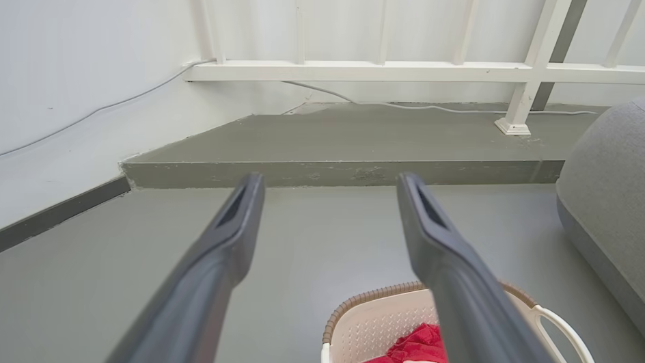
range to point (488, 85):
99.4 centimeters
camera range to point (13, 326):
51.3 centimeters
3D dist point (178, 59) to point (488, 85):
86.4 centimeters
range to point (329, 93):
97.6 centimeters
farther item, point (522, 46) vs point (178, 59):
point (522, 46)
